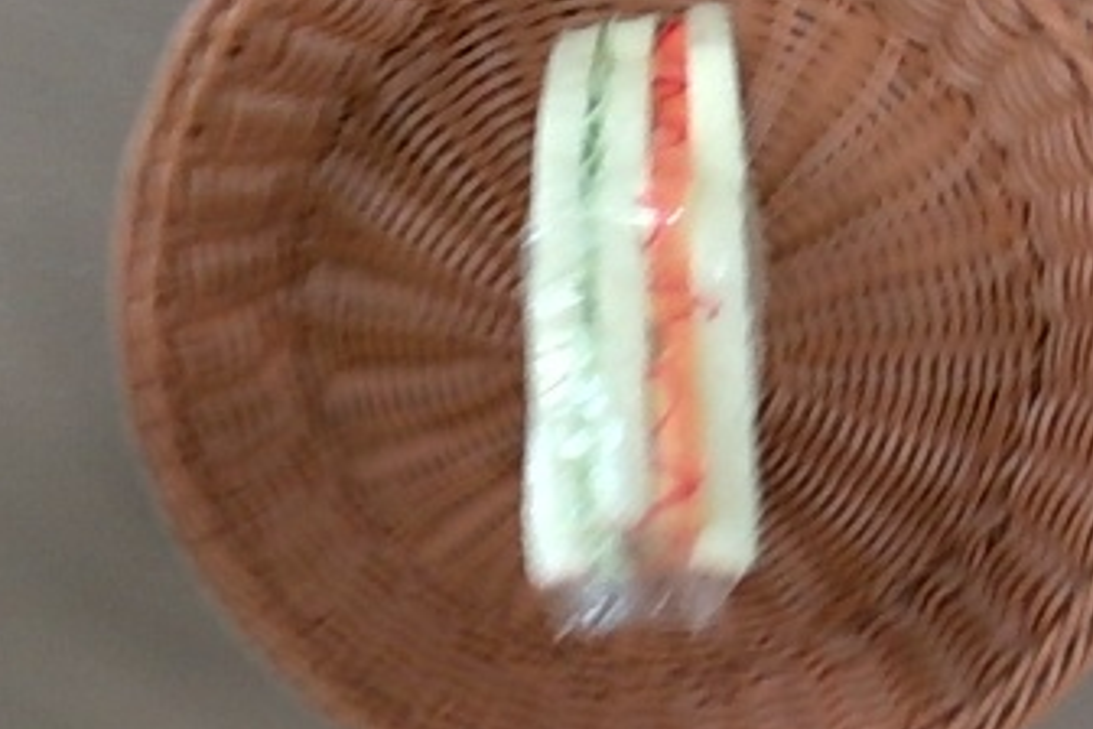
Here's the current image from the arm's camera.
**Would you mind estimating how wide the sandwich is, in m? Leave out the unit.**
0.053

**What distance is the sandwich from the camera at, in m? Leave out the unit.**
0.280

